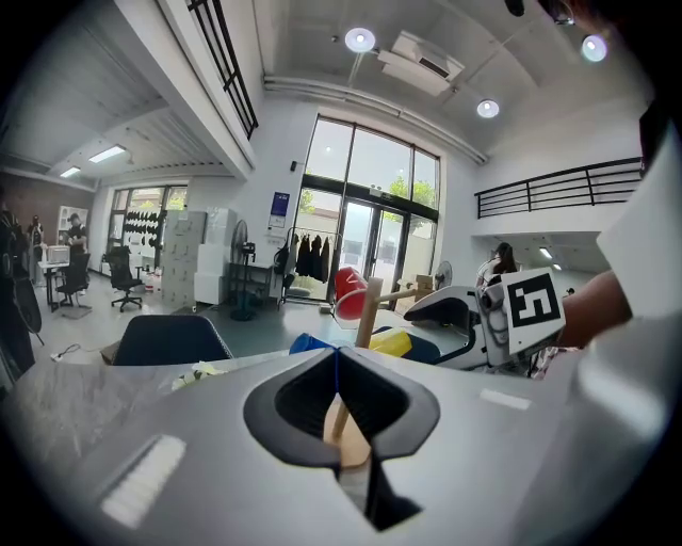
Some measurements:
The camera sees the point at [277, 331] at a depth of 2.04 meters.
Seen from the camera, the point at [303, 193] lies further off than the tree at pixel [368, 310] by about 2.92 meters.
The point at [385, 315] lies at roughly 3.30 meters from the camera.
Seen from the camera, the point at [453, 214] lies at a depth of 3.56 meters.
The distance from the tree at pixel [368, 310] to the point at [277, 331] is 2.16 meters.
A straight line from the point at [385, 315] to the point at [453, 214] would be 3.15 meters long.
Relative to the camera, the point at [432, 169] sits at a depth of 3.69 meters.
